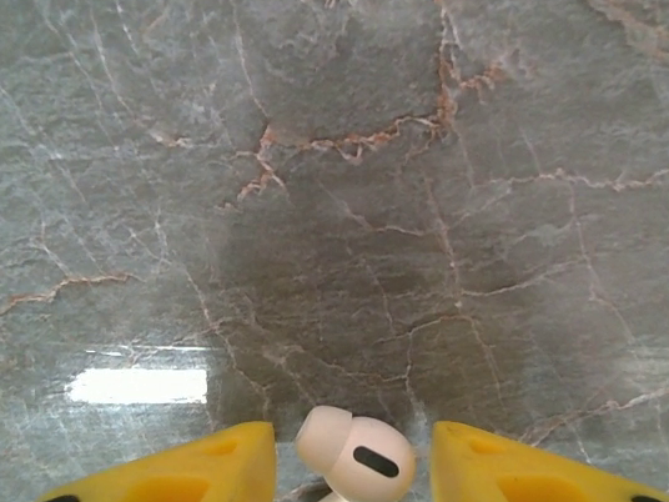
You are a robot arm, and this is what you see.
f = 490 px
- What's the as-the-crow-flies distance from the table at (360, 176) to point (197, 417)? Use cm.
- 5.8cm
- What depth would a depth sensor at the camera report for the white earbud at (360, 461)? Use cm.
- 8.5cm
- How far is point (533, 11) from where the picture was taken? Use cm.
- 7.3cm
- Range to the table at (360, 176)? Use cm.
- 8.2cm
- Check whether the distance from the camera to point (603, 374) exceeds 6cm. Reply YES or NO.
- YES
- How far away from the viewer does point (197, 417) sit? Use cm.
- 9.8cm
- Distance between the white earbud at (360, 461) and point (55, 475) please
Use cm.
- 6.8cm
